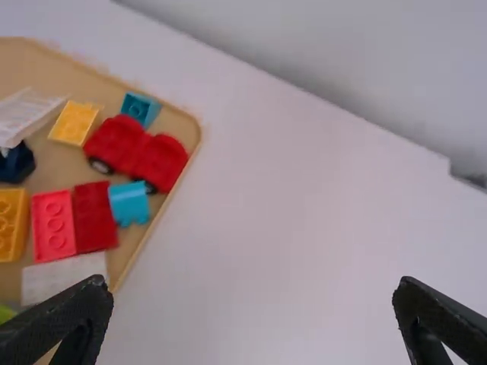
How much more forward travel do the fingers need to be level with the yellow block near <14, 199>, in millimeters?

157 millimeters

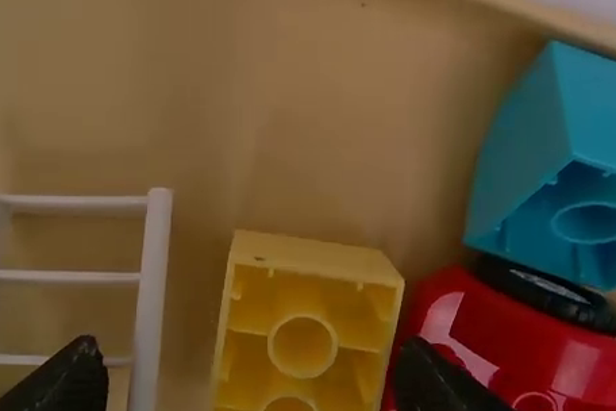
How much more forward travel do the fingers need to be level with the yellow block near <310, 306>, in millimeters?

6 millimeters

